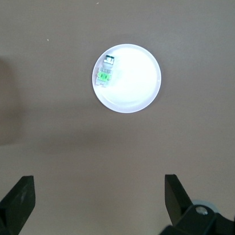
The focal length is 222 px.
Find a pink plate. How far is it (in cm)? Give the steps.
Position in the image: (139, 83)
Opposite edges: (92, 78), (161, 78)
Span in the image = 161 - 92 = 69 px
Real span: about 18.7 cm
Depth = focal length * real span / span in the image = 222 * 18.7 / 69 = 60.2 cm
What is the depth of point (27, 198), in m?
0.138
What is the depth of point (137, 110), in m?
0.608
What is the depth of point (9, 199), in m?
0.118
